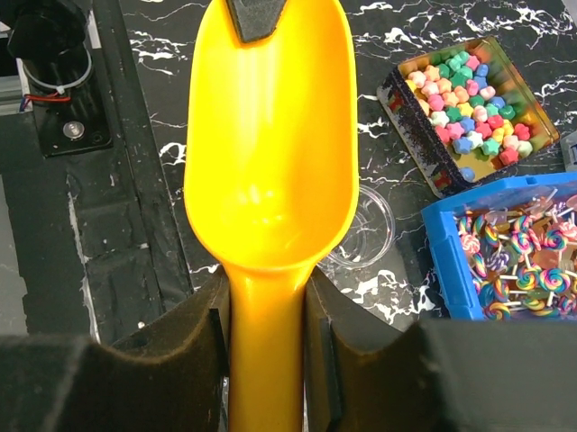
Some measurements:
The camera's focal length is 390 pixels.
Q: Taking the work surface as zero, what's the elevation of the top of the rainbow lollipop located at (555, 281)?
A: 68 millimeters
